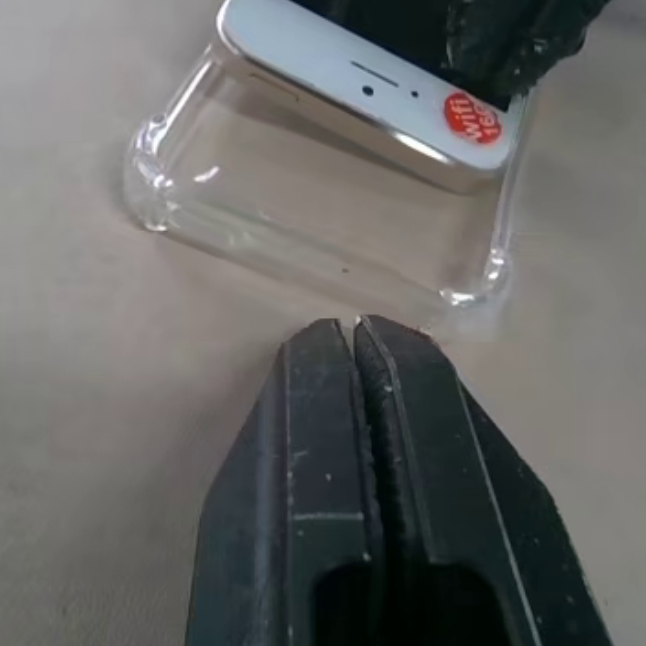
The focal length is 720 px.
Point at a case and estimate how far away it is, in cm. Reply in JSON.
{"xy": [236, 176], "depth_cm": 12.0}
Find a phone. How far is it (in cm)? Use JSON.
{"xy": [333, 15], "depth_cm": 12.3}
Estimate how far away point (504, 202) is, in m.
0.127
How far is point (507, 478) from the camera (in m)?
0.064
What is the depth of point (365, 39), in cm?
12.3
